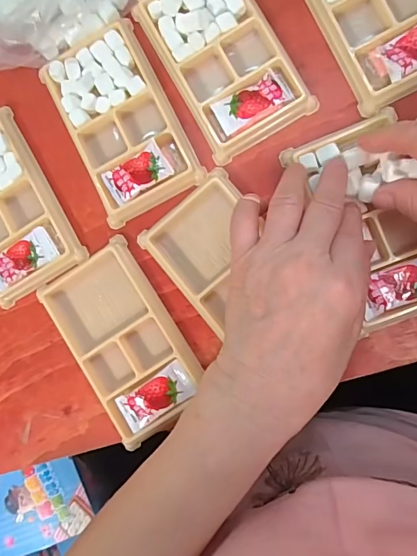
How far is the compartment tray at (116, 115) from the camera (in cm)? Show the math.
Edge pixels: (79, 44), (161, 204)
Real size: about 13.2 cm
Size in the image = sqrt((161 - 79)^2 + (204 - 44)^2) = 180 px
Focal length: about 430 px
Depth = focal length * real size / size in the image = 430 * 13.2 / 180 = 31.5 cm
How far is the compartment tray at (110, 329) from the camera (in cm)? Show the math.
Edge pixels: (76, 266), (171, 426)
Real size: about 13.6 cm
Size in the image = sqrt((171 - 76)^2 + (426 - 266)^2) = 186 px
Depth = focal length * real size / size in the image = 430 * 13.6 / 186 = 31.4 cm
